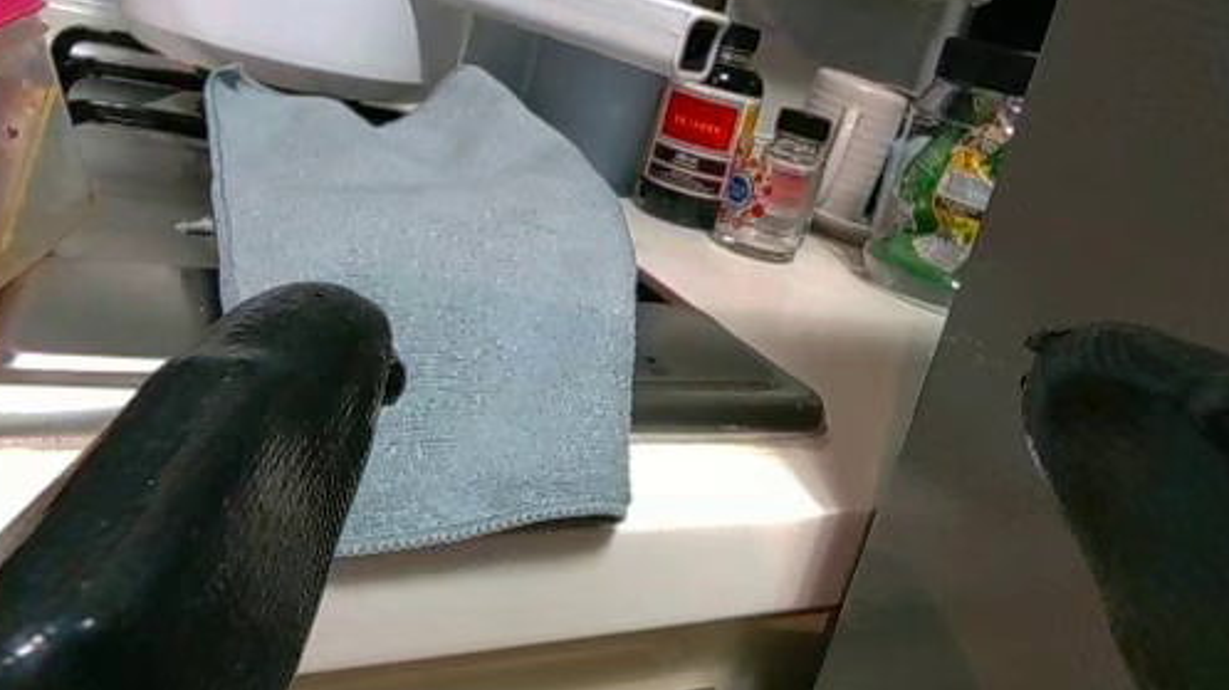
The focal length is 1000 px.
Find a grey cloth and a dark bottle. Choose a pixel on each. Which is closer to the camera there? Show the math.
Grey cloth: at (456, 213), depth ≈ 32.3 cm
Dark bottle: at (703, 119), depth ≈ 65.4 cm
Compare the depths: 32.3 < 65.4
Answer: grey cloth
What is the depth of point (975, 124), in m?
0.598
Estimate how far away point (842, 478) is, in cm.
33.5
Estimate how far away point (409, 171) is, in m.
0.363
